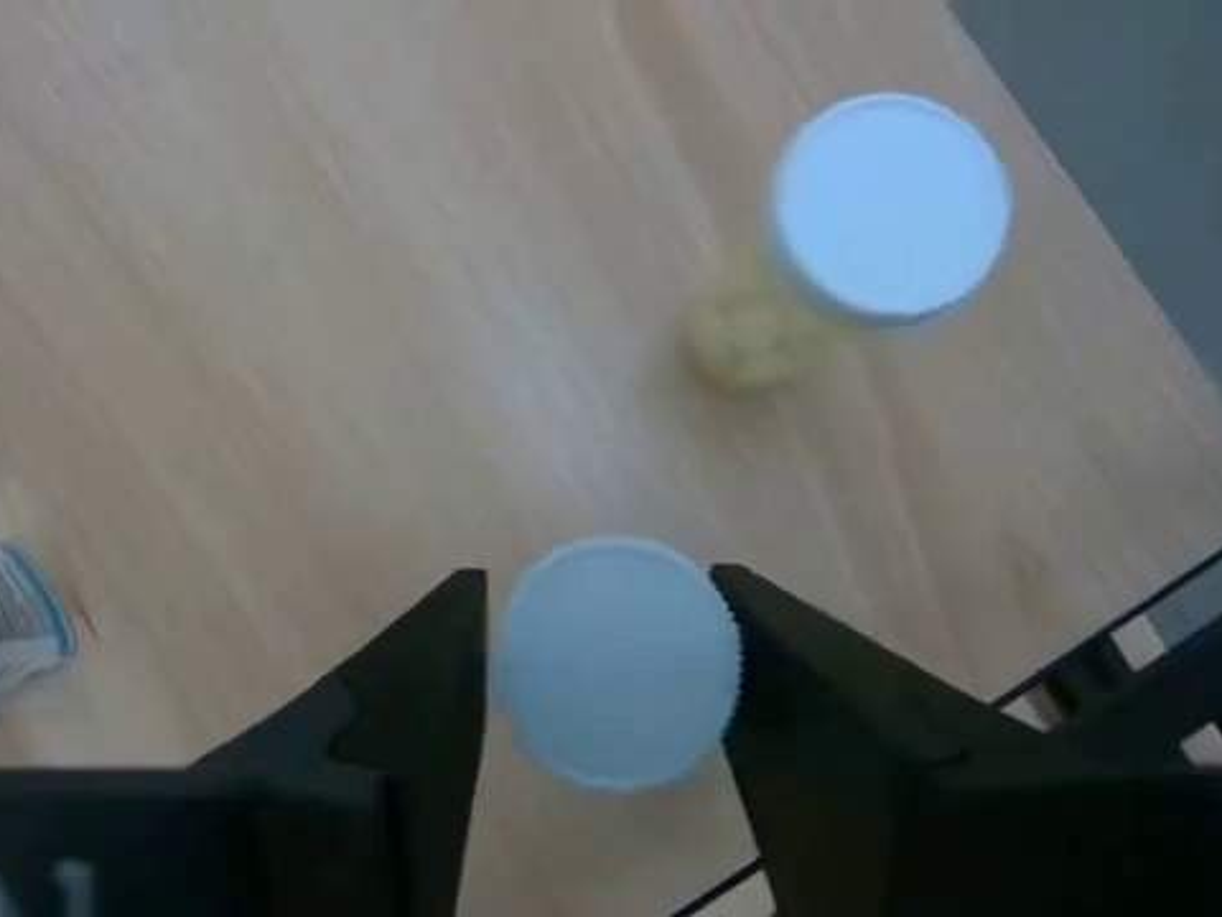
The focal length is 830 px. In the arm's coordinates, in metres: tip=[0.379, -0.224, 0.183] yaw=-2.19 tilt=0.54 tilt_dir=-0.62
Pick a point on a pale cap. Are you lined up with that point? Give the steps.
Pale cap: pixel (607, 666)
Going straight down, the gripper lands at: (597, 603)
Error right in the picture ≈ -0.002 m
Error up in the picture ≈ -0.006 m
Picture right, in the arm's axes = (cos(yaw), sin(yaw)) = (cos(-2.19), sin(-2.19)) = (-0.580, -0.814)
Picture up, in the arm's axes = (-sin(yaw), cos(yaw)) = (0.814, -0.580)
Move = error right · picture right + error up · picture up = -0.002 · (-0.580, -0.814) + (-0.006) · (0.814, -0.580) = (-0.004, 0.005) m
Goal = tip + move = (0.379, -0.224) + (-0.004, 0.005) = (0.375, -0.219) m
Distance to move = √((-0.004)² + 0.005²) = 0.006 m
Lined up (within 0.02 m)? 0.006 < 0.02, so yes
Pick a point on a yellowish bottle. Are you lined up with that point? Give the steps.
Yellowish bottle: pixel (889, 210)
Going straight down, the gripper lands at: (597, 603)
Error right in the picture ≈ 0.030 m
Error up in the picture ≈ 0.042 m
Picture right, in the arm's axes = (cos(yaw), sin(yaw)) = (cos(-2.19), sin(-2.19)) = (-0.580, -0.814)
Picture up, in the arm's axes = (-sin(yaw), cos(yaw)) = (0.814, -0.580)
Move = error right · picture right + error up · picture up = 0.030 · (-0.580, -0.814) + 0.042 · (0.814, -0.580) = (0.017, -0.049) m
Goal = tip + move = (0.379, -0.224) + (0.017, -0.049) = (0.396, -0.273) m
Distance to move = √(0.017² + (-0.049)²) = 0.052 m
Lined up (within 0.02 m)? 0.052 ≥ 0.02, so no
